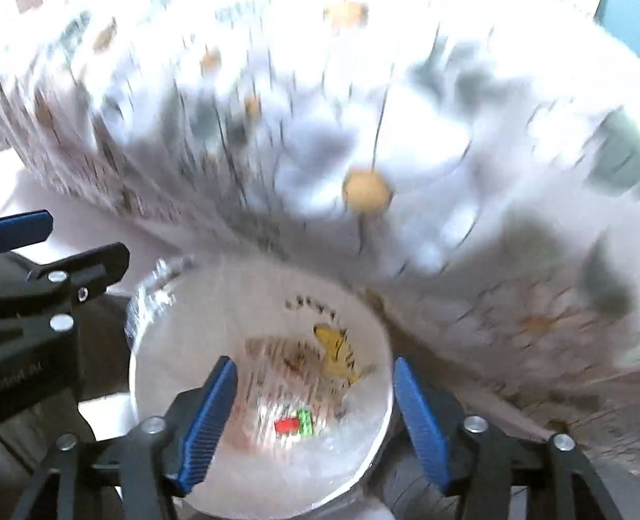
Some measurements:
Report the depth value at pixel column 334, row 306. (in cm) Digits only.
33.0
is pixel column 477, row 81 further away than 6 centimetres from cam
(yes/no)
Yes.
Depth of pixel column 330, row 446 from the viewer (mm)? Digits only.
308
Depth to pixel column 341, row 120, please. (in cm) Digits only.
11.1
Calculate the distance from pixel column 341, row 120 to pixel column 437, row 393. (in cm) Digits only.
10.0
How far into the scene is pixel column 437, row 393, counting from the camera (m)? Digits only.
0.088
